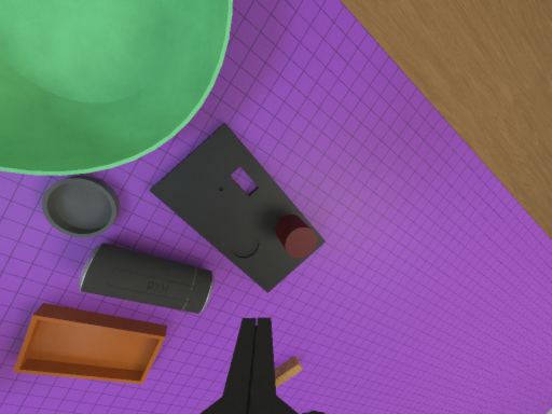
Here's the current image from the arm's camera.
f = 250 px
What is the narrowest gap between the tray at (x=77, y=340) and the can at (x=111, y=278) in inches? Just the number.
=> 2.1
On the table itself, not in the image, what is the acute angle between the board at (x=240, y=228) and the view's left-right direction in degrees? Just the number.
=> 51
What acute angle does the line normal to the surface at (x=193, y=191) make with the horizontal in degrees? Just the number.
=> 90
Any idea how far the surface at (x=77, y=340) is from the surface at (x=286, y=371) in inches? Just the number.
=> 12.1
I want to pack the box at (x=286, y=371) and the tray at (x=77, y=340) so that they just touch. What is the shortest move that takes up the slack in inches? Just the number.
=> 7.4
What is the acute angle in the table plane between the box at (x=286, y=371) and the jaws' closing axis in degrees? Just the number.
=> 27
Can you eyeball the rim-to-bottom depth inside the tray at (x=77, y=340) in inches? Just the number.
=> 0.6
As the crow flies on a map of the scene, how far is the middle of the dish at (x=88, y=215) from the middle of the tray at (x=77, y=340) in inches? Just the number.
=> 7.4
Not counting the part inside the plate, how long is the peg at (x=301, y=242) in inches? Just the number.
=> 1.8
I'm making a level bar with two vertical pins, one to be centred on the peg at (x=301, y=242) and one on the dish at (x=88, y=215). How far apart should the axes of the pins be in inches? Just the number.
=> 9.4
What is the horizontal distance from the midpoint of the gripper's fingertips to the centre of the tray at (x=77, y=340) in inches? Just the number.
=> 9.7
